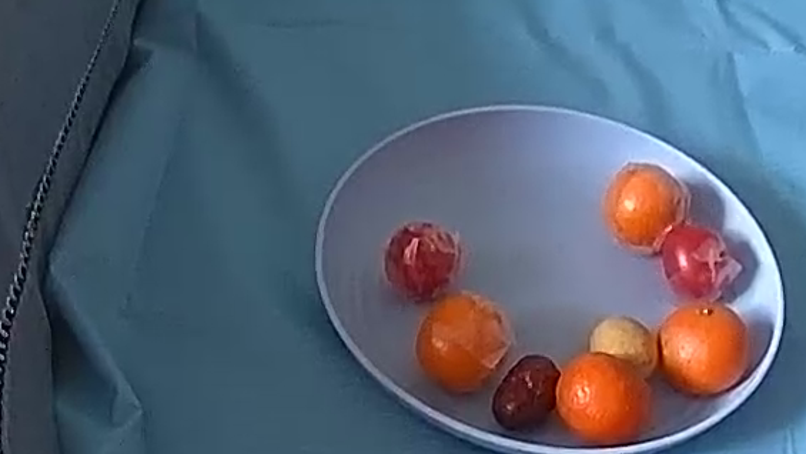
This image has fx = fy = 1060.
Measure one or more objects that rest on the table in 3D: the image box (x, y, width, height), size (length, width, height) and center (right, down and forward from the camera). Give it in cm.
dark red berry: [492, 354, 67, 79], [2.8, 1.8, 2.1], [4.8, 6.8, 40.2] cm

